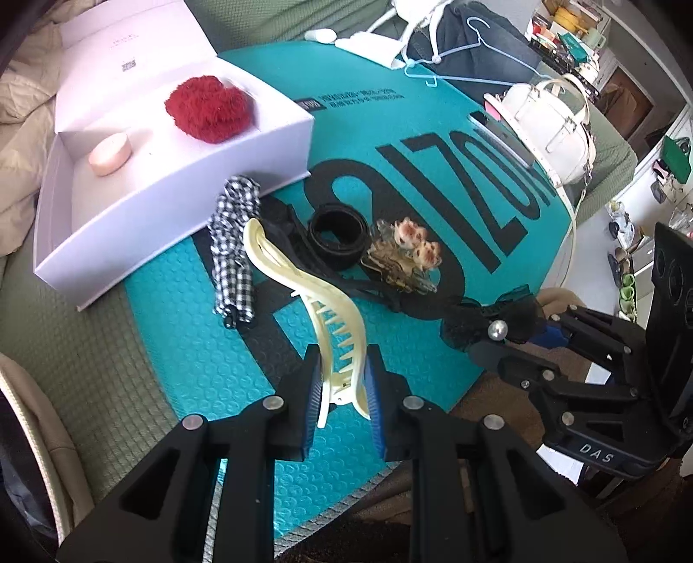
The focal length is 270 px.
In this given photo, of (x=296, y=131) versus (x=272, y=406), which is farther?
(x=296, y=131)

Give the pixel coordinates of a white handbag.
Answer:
(550, 129)

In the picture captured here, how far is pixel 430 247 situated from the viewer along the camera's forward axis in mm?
159

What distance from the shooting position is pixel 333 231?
197 millimetres

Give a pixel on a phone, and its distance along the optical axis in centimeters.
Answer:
(502, 134), 37.1 centimeters

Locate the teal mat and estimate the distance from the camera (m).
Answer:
(195, 346), 0.144 m

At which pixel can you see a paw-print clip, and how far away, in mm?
(412, 251), 159 mm

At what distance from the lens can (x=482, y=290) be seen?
8.20 inches

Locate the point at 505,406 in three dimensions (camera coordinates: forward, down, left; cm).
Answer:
(17.0, 10.4, -13.4)

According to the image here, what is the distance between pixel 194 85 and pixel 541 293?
1.364 ft

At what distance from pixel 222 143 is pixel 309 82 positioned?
7.60 inches

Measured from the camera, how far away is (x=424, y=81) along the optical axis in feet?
1.335

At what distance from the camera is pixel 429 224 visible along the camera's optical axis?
0.228m

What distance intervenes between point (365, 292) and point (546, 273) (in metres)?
0.236

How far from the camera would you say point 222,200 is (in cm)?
15.2

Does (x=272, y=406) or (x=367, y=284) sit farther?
(x=367, y=284)

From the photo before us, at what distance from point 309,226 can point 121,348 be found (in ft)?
0.514

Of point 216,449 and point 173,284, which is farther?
point 173,284

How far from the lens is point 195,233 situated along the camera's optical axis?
6.91 inches

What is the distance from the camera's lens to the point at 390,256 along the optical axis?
0.540 feet

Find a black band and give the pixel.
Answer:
(340,236)

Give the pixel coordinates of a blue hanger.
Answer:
[476, 56]

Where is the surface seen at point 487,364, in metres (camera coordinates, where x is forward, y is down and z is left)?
(0.128, 0.048, -0.082)
